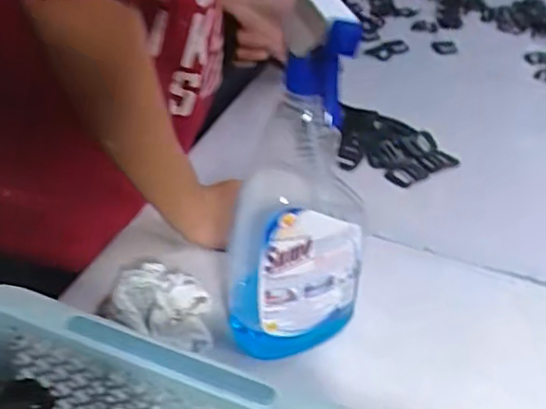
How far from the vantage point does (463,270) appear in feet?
1.759

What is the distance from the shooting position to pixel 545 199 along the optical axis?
0.605 metres

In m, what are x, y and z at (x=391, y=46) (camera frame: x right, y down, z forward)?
(0.178, -0.237, 0.885)

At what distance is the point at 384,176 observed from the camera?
25.58 inches

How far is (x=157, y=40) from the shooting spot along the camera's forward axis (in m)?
0.561

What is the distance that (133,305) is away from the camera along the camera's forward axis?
46.9 cm

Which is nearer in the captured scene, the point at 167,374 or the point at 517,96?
the point at 167,374

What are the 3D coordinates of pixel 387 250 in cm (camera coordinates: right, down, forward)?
(10.7, 4.3, 55.0)

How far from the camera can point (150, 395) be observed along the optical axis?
33.2cm

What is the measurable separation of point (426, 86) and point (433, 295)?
39.8 cm

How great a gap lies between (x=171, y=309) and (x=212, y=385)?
0.529 feet

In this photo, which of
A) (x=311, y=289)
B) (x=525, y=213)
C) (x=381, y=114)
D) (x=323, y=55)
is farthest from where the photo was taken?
(x=381, y=114)

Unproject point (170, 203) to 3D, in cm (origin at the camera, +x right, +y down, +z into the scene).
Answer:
(-8.4, -0.1, 48.1)

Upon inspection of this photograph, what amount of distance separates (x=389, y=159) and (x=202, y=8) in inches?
10.73

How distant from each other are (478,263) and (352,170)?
0.584 feet

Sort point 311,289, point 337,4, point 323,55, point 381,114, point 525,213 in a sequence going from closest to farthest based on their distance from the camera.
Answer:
point 323,55
point 337,4
point 311,289
point 525,213
point 381,114

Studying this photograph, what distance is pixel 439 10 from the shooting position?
0.970 m

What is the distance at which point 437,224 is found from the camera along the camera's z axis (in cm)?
58.0

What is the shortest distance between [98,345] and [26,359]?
0.066m

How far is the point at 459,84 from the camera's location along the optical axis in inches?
32.77

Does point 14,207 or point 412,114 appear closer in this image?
point 14,207

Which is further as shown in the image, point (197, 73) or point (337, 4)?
point (197, 73)

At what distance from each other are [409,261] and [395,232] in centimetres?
4.1
